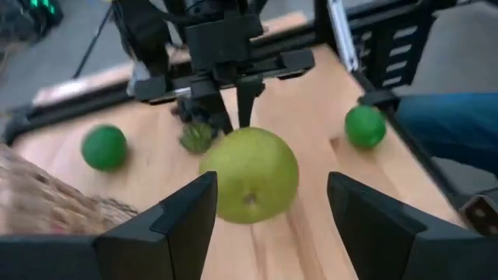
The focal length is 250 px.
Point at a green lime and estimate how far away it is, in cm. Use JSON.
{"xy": [104, 147], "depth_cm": 40.9}
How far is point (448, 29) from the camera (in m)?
1.799
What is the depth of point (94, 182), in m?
0.429
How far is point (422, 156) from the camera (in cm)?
33.0
